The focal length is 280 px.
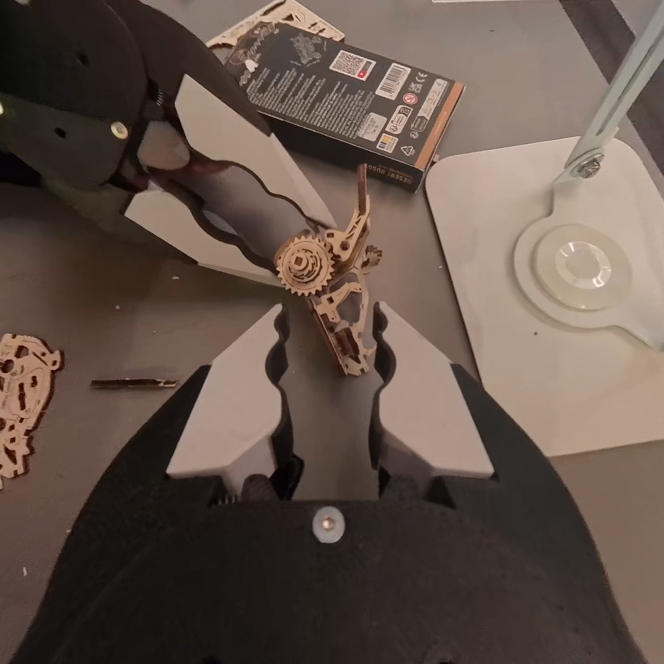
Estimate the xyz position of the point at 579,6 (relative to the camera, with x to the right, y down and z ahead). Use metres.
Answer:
(0.241, -0.317, 0.271)

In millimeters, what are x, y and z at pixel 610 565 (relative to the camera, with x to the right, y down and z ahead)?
(154, 129, 154)

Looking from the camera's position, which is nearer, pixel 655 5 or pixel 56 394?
pixel 56 394

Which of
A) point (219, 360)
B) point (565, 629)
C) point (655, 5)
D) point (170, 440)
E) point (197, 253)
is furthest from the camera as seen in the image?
point (655, 5)

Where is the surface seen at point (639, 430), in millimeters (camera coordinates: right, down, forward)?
(186, 59, 168)

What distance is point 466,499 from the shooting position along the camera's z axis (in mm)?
57

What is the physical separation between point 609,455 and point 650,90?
31.1 centimetres

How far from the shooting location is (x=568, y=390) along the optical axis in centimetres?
17.6

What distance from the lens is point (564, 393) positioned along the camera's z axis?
0.17 meters

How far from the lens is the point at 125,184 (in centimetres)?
14.4

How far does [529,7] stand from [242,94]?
13.54 inches

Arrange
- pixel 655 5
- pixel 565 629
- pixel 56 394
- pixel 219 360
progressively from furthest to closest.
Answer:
1. pixel 655 5
2. pixel 56 394
3. pixel 219 360
4. pixel 565 629

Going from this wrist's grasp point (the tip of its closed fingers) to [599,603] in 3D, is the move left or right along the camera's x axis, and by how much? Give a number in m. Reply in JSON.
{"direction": "right", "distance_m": 0.042}

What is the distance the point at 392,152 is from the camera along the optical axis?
203mm

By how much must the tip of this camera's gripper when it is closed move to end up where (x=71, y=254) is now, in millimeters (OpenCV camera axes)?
(-203, -46, 64)

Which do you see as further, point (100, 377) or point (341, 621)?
point (100, 377)

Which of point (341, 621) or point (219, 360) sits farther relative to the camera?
point (219, 360)

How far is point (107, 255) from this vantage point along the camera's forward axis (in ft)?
0.71

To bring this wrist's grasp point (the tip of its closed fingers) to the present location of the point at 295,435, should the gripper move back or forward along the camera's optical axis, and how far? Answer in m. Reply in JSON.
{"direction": "forward", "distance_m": 0.025}

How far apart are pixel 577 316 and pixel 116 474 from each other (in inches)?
9.65

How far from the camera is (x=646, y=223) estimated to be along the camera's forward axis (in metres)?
0.20

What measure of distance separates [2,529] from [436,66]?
47.5 cm

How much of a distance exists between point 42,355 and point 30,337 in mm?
17

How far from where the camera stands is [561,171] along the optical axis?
0.715 feet

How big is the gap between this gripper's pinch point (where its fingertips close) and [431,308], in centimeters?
8.2

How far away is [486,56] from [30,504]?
0.49 metres

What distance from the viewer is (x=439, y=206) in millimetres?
214
